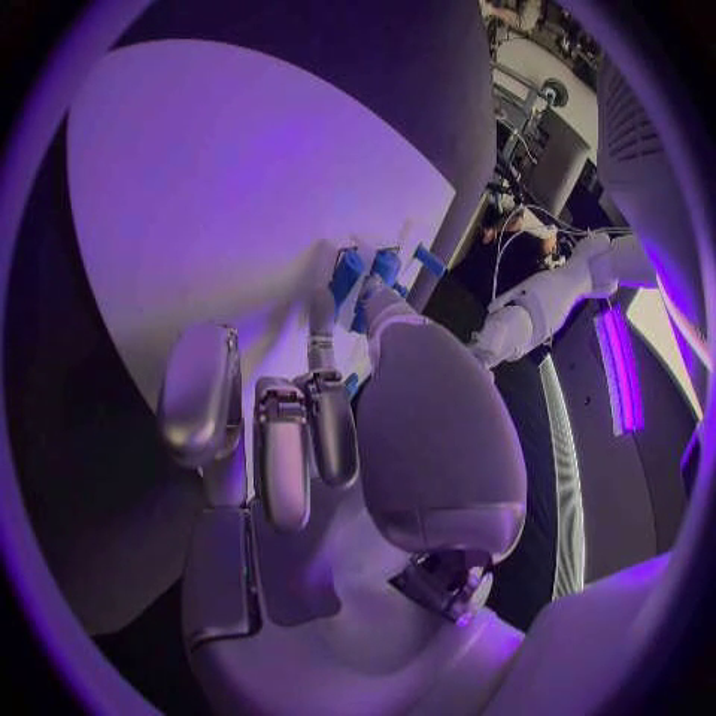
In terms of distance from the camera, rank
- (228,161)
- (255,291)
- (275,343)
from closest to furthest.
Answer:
(228,161)
(255,291)
(275,343)

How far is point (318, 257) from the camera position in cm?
11.9

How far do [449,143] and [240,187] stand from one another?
0.760ft

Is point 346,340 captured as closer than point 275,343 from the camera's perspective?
No

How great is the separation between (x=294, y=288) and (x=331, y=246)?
0.033m

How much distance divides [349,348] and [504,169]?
84.8 cm

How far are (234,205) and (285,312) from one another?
66 millimetres

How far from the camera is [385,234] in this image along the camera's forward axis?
0.168 m

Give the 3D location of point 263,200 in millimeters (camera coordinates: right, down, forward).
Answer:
(-38, -53, 70)

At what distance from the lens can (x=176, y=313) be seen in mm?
63

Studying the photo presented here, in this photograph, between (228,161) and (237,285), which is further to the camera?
(237,285)

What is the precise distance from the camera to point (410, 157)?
0.128 m

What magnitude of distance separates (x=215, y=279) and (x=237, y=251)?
14 mm

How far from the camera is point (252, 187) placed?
0.063 metres

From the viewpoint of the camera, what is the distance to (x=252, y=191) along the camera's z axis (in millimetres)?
64

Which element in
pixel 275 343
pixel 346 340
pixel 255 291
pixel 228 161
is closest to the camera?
pixel 228 161

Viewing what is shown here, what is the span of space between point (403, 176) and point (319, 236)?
0.295ft

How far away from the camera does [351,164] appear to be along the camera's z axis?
0.094 m

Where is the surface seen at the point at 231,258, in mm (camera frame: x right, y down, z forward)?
(-53, -34, 73)

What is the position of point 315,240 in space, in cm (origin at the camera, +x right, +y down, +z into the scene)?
(-2.2, -5.4, 10.9)

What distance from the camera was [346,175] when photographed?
96mm

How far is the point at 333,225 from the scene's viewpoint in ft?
0.372
